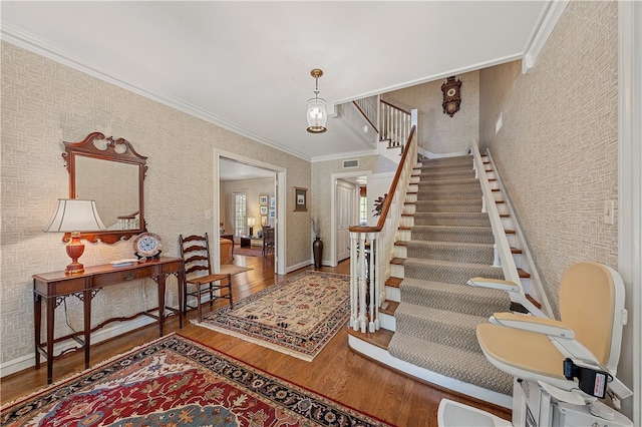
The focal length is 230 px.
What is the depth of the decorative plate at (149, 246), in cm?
246.1
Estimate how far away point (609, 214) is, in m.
1.09
